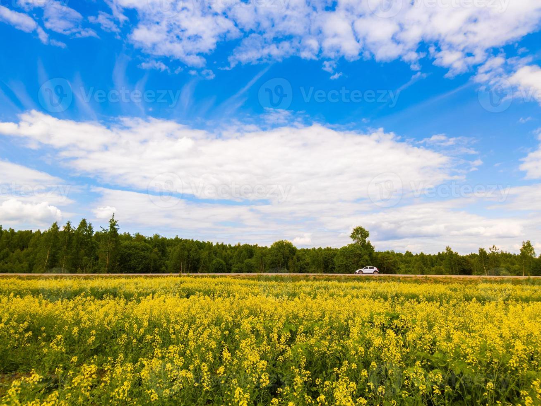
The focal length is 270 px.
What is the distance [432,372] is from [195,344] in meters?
5.71

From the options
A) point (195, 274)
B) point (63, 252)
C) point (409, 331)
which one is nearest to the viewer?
point (409, 331)

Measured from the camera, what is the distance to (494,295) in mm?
18750

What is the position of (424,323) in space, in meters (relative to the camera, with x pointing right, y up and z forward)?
(4.77, -3.75, 8.47)

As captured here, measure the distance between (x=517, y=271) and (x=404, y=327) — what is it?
276 ft

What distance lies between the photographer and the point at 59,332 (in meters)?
9.46

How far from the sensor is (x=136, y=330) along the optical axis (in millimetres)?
8919

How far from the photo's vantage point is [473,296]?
1864 cm

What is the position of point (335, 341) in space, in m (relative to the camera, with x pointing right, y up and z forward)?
(1.72, -3.72, 7.31)

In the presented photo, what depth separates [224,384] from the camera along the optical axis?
559cm

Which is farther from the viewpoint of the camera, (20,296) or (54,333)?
(20,296)

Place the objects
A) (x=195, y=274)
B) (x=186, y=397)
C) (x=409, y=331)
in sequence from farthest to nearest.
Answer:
(x=195, y=274)
(x=409, y=331)
(x=186, y=397)

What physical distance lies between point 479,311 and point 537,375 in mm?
7330

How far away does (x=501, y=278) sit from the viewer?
1413 inches

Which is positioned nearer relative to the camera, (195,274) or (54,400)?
(54,400)

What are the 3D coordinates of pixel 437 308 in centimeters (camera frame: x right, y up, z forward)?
(736, -465, 1210)

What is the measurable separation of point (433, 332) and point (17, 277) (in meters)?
46.8

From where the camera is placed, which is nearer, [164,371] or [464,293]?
[164,371]

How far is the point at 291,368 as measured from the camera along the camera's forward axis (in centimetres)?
592

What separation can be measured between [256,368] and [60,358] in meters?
5.80

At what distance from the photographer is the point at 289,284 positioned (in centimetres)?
2416

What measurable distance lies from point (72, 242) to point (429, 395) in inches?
2978

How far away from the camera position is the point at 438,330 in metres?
7.97
